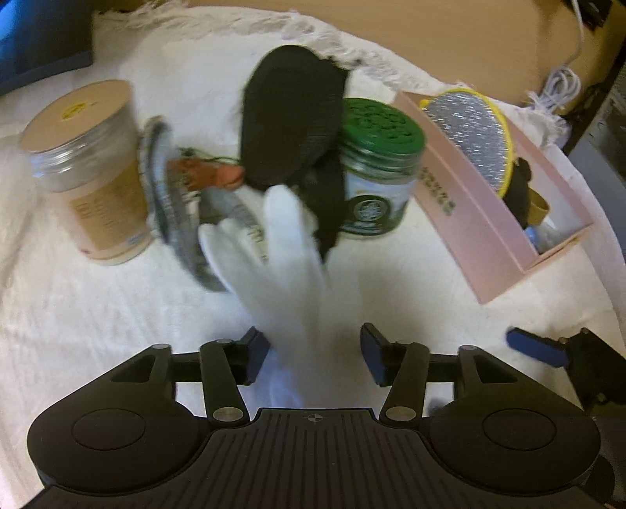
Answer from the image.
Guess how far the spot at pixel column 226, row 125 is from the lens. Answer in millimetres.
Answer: Depth: 268 millimetres.
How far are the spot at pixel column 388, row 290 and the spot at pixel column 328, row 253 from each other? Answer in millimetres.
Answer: I'd say 51 millimetres.
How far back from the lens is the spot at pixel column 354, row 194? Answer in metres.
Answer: About 0.191 metres.
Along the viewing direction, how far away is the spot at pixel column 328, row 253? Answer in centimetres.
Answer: The depth is 20.3 centimetres.
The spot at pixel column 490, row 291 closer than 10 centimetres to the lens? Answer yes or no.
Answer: No
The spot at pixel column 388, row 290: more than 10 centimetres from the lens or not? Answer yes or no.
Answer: Yes
